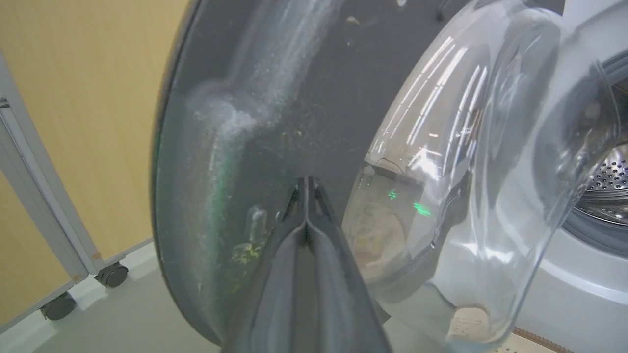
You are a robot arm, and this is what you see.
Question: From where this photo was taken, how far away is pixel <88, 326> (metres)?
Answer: Roughly 0.549 metres from the viewpoint.

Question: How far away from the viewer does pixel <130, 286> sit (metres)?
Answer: It's about 0.642 metres away.

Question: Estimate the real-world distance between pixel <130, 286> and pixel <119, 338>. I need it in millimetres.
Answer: My estimate is 145 millimetres.

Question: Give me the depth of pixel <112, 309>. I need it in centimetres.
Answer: 59.2 centimetres from the camera.

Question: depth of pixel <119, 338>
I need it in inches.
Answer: It's about 20.8 inches away.

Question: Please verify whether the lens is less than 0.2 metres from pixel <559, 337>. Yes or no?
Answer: No.

